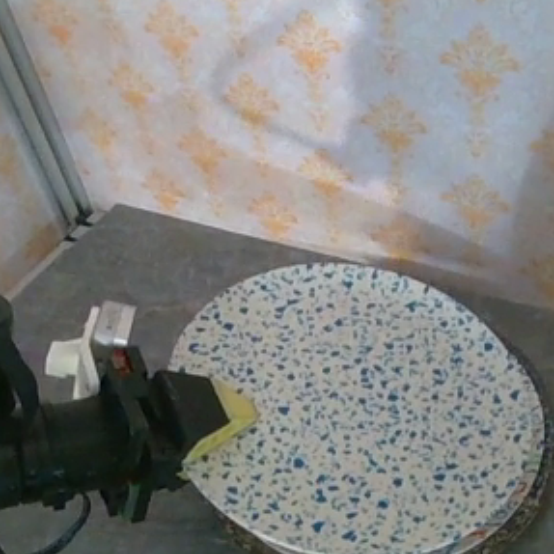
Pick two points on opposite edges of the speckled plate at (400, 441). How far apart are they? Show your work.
Real size: about 21.6 cm
Edge pixels: (239, 437), (539, 393)
Size in pixels = sqrt((539 - 239)^2 + (437 - 393)^2) = 303 px
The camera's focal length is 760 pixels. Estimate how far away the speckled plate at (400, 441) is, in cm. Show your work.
Depth = focal length * real size / size in pixels = 760 * 21.6 / 303 = 54.2 cm
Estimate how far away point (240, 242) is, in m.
0.796
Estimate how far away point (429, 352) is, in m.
0.561
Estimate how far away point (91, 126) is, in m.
0.816
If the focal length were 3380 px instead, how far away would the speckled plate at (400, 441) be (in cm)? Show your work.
Depth = focal length * real size / size in pixels = 3380 * 21.6 / 303 = 241.0 cm
